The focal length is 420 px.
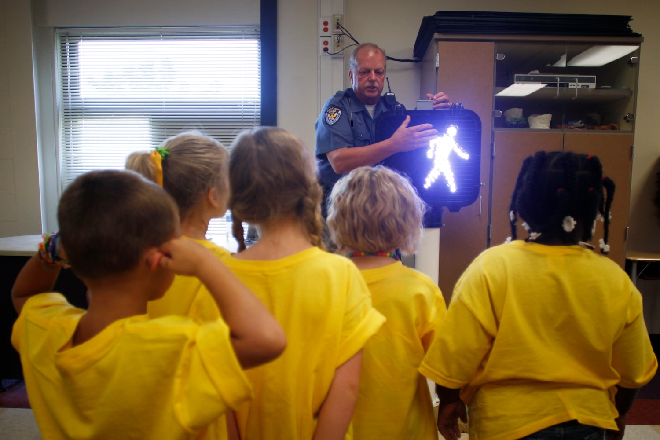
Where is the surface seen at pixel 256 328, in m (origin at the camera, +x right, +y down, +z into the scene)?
(-0.11, 0.16, 0.61)

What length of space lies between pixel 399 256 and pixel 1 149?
139 inches

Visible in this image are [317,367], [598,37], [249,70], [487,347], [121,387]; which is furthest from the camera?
[249,70]

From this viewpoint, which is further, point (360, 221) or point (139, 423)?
point (360, 221)

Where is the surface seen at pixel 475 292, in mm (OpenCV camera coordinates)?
(327, 164, 944)

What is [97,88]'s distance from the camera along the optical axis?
342 cm

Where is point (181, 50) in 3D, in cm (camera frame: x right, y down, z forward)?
(-118, -135, 334)

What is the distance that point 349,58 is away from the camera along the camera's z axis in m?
3.18

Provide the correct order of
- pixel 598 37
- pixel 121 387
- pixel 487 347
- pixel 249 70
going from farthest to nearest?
pixel 249 70 → pixel 598 37 → pixel 487 347 → pixel 121 387

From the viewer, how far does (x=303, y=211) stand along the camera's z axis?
0.88 m

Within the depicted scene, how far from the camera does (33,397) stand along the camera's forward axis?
2.35ft

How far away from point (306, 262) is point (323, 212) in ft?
3.31

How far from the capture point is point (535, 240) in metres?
0.97

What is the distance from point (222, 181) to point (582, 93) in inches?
107

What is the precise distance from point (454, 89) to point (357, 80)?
1.02 meters

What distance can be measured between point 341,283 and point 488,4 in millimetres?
3096

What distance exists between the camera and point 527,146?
277cm

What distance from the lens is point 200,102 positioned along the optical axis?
3.40 meters

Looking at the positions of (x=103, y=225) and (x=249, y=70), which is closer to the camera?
(x=103, y=225)

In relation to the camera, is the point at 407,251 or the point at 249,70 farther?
the point at 249,70

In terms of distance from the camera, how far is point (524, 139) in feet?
9.10

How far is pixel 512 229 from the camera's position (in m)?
1.09

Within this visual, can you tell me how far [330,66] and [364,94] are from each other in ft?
4.37
